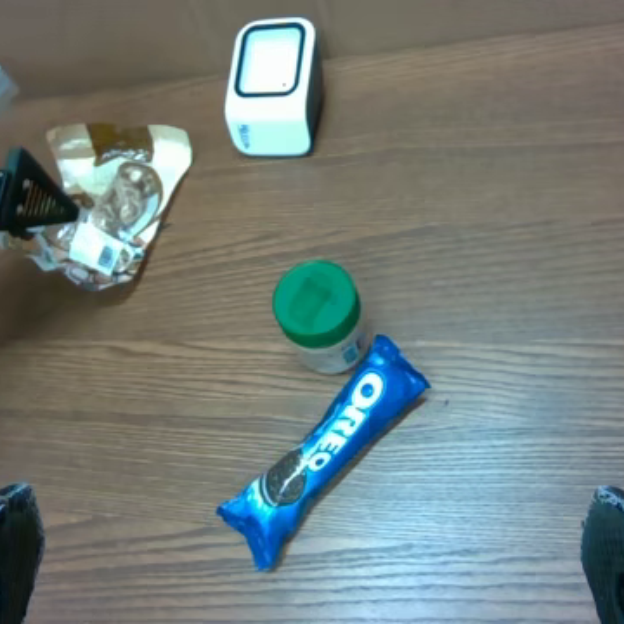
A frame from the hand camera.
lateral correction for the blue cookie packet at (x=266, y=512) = left
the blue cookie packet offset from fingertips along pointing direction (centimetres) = 23.9
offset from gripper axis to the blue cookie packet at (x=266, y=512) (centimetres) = left: 3.3, down: 23.3
